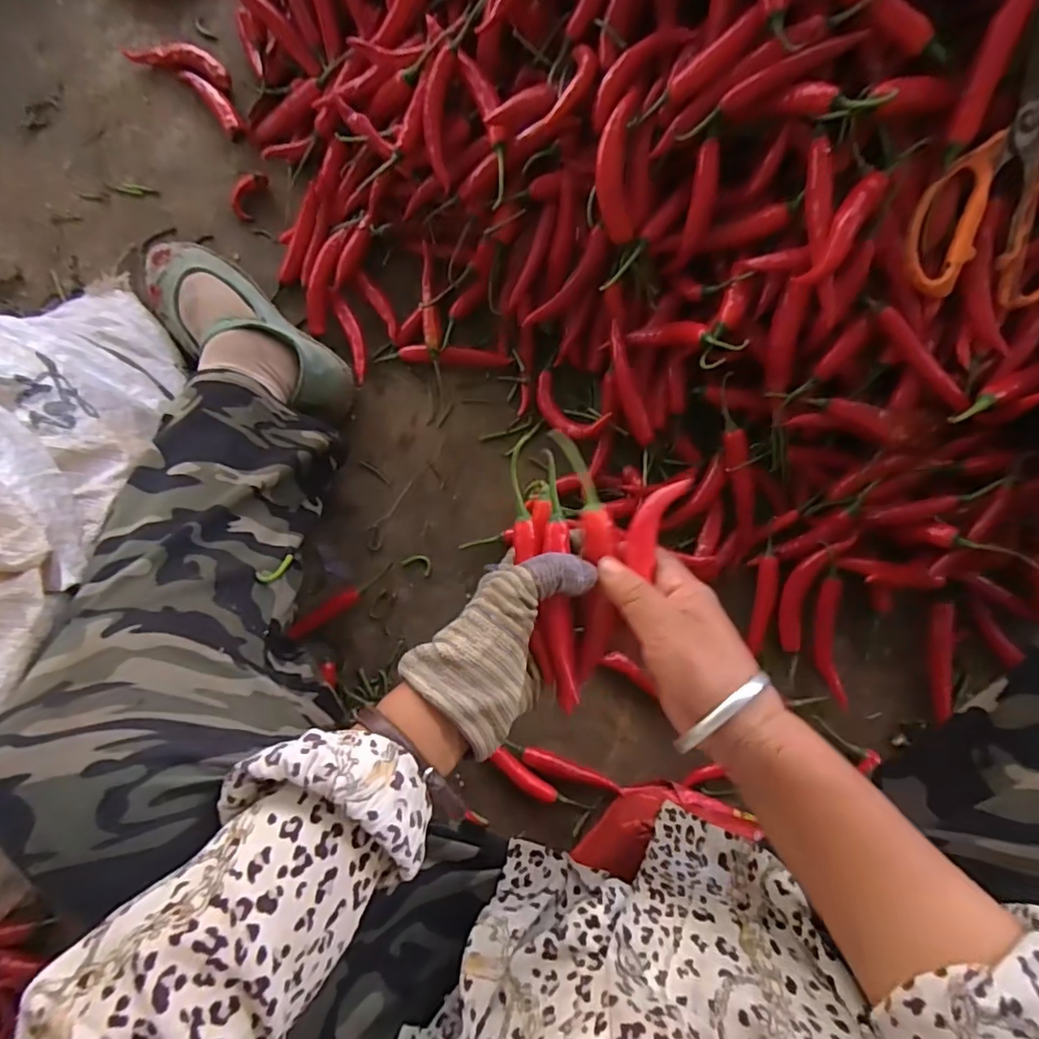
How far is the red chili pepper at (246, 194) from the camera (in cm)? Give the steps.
Endpoints: (259, 173), (240, 221)
Actual size ≈ 5.0 cm
Apparent size = √((259 - 240)² + (221 - 173)²) = 52 px
Focal length ≈ 580 px
Depth = focal length × actual size / apparent size = 580 × 5.0 / 52 = 55.8 cm
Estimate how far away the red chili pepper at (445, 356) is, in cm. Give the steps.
Endpoints: (378, 358), (510, 366)
Actual size ≈ 12.1 cm
Apparent size = √((510 - 378)² + (366 - 358)²) = 132 px
Depth = focal length × actual size / apparent size = 580 × 12.1 / 132 = 53.2 cm
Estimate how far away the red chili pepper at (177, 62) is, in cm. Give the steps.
Endpoints: (123, 50), (232, 87)
Actual size ≈ 11.3 cm
Apparent size = √((232 - 123)² + (87 - 50)²) = 115 px
Depth = focal length × actual size / apparent size = 580 × 11.3 / 115 = 57.0 cm
